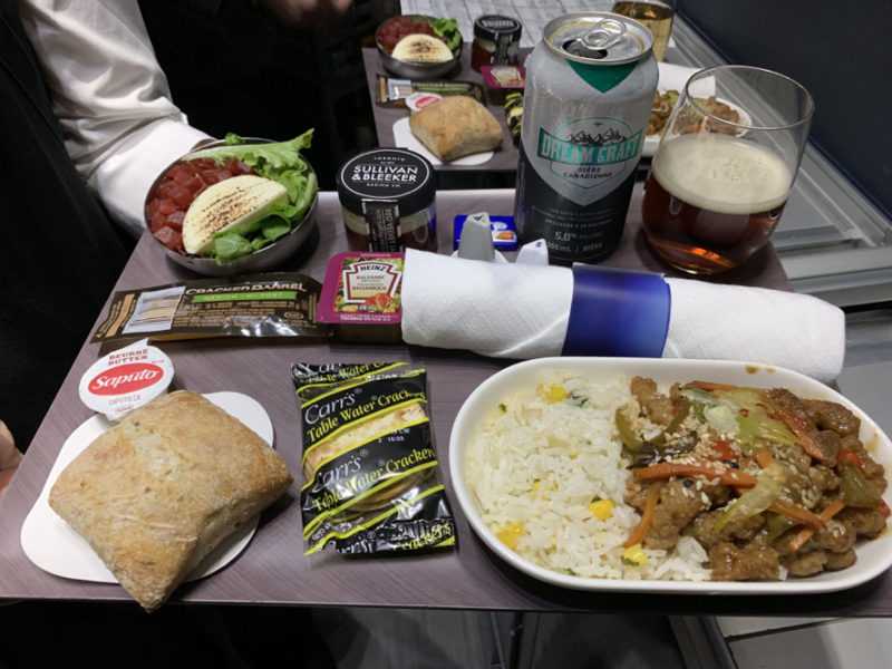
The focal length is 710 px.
If I'm looking through this camera, how far away is the beer can near column 583, row 133? No need to be exact.
Answer: 298 millimeters
What's the camera depth reading for the rolled white napkin near column 546, row 306? No need to be exact.
Answer: 306 millimeters
What depth would a depth sensor at the camera report for the sliced bread roll crust near column 167, row 491? No need to be exact.
Answer: 253 millimeters
What is the depth value of point column 238, row 473? No need to be exact.
Answer: 259 millimeters
What's the z-distance of the cracker barrel cheese packet near column 217, row 308 from the camera? No need to be exact.
Answer: 330 millimeters
